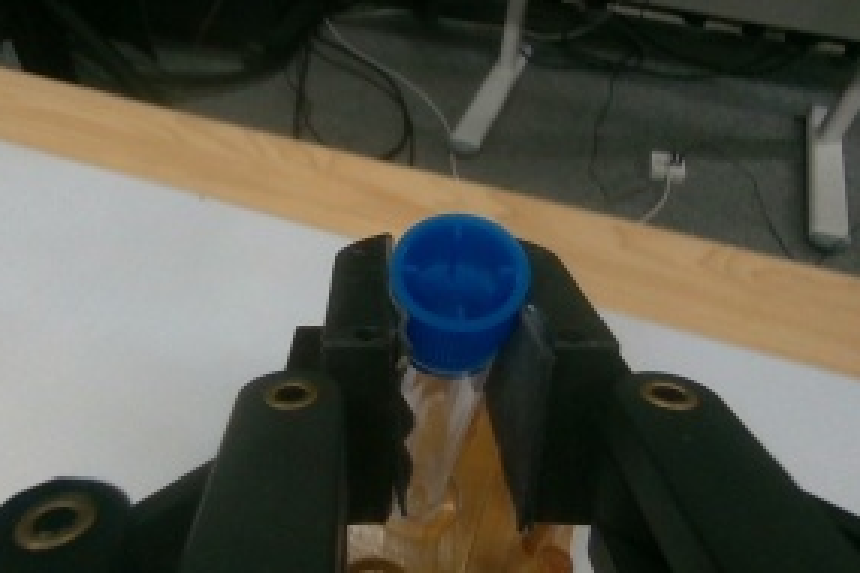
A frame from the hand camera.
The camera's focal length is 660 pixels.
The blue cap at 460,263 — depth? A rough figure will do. 0.09 m
